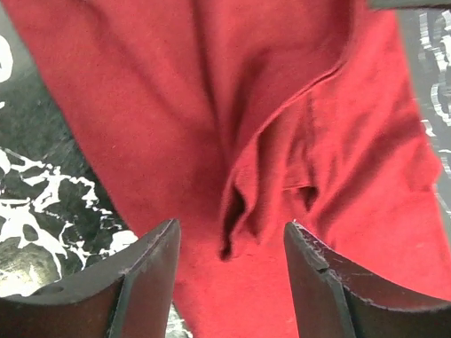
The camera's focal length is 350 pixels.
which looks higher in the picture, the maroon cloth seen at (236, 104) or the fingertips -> the maroon cloth seen at (236, 104)
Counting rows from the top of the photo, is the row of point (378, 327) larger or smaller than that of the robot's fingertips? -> larger
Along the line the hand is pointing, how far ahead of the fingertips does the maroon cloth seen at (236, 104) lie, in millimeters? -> 87
